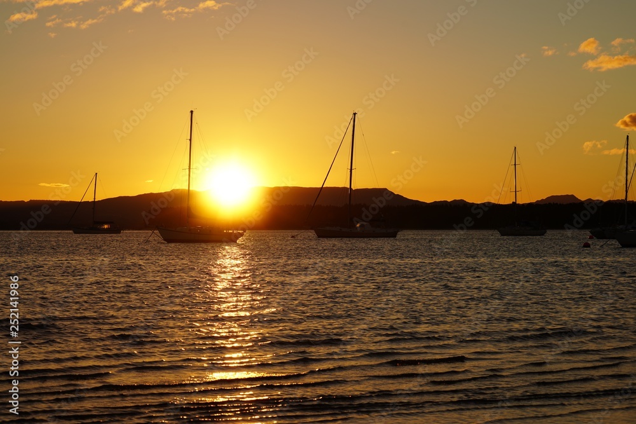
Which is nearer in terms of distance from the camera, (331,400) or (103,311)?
(331,400)

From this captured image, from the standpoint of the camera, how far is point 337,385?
1444 centimetres

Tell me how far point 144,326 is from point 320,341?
264 inches

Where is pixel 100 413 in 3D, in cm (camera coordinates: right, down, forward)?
(-406, 376, 1220)

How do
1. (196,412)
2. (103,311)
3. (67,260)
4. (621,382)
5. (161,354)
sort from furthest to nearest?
(67,260) → (103,311) → (161,354) → (621,382) → (196,412)

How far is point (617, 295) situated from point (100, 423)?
2859cm

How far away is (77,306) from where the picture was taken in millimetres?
28469

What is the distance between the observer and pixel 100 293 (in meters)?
34.4

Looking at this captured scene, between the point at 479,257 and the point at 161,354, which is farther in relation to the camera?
the point at 479,257

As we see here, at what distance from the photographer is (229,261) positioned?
221 ft

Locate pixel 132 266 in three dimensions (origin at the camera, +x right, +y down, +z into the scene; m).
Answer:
(-16.44, 4.85, 58.03)

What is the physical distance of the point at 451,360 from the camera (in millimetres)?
17078

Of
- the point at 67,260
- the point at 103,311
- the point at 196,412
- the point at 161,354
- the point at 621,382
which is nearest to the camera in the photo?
the point at 196,412

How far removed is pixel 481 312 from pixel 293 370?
1294 cm

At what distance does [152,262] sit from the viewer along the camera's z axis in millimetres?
63500

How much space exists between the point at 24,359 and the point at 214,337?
572 centimetres

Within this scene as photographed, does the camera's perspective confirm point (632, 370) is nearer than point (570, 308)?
Yes

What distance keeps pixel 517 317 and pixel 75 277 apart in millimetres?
31839

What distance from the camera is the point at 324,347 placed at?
62.1 ft

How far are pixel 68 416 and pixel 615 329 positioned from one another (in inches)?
701

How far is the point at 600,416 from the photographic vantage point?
1226 centimetres

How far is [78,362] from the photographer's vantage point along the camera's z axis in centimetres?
1670

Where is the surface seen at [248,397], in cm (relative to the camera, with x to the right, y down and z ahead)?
(-140, 377, 1330)
